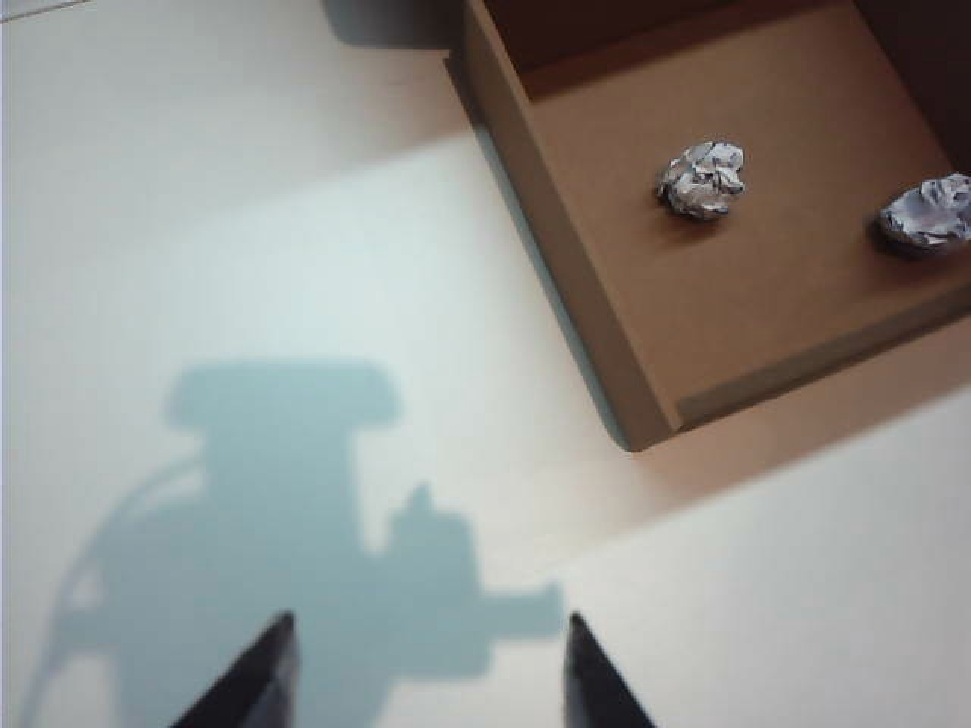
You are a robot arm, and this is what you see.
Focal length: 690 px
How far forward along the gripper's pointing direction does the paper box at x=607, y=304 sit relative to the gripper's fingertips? 161 mm
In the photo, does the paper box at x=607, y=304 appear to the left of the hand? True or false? False
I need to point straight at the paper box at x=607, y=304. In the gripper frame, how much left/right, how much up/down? Right: 47 mm, then down: 20 mm
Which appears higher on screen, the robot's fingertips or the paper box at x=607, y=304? The paper box at x=607, y=304
